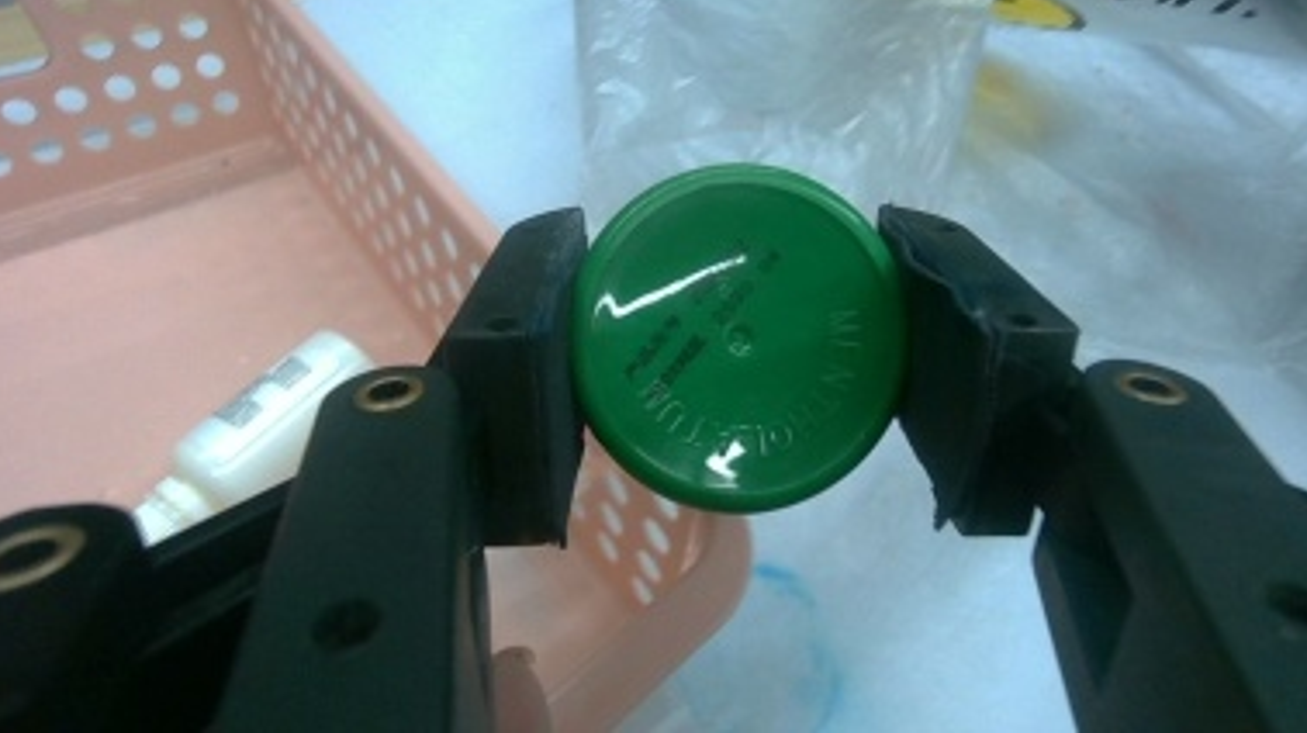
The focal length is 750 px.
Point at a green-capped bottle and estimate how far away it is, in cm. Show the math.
Location: (738, 333)
Endpoints: (738, 167), (738, 513)
Apparent size = 513 − 167 = 346 px
Real size ≈ 3.7 cm
Distance from the camera = focal length × real size / apparent size = 750 × 3.7 / 346 = 8.0 cm
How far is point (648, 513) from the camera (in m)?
0.167
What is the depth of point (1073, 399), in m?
0.067
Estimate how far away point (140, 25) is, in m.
0.263
